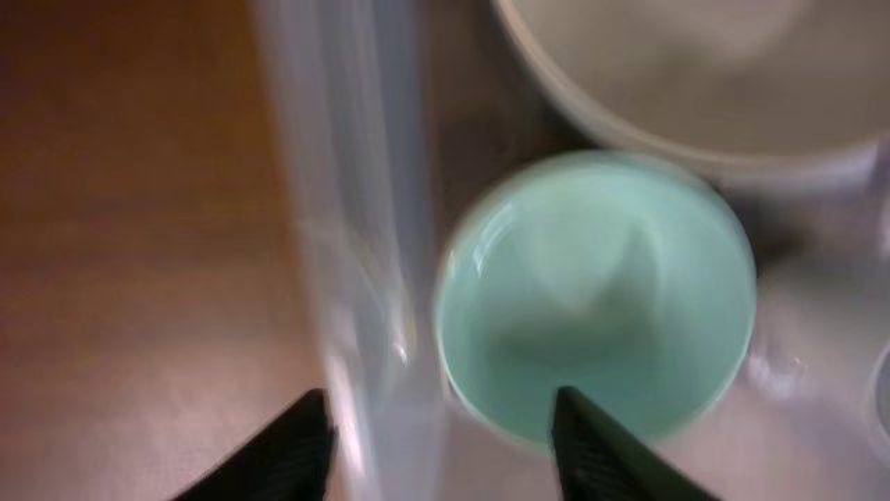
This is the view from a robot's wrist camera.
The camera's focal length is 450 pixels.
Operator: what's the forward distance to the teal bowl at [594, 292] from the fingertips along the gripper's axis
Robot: Approximately 11.6 cm.
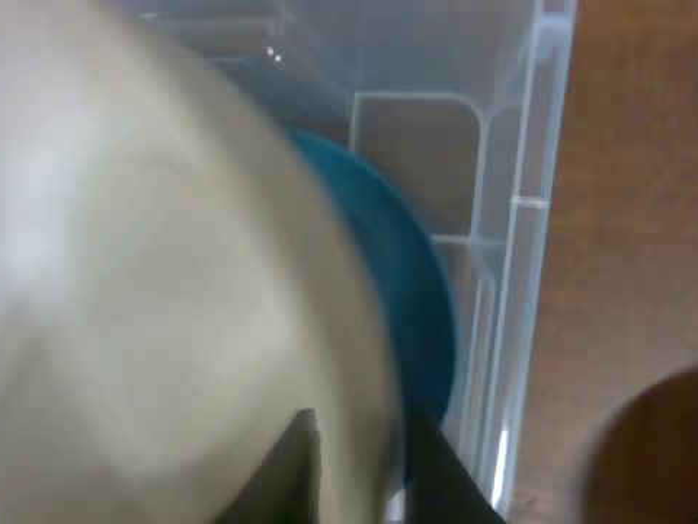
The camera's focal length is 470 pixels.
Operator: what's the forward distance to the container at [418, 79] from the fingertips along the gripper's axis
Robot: Approximately 19.2 cm.
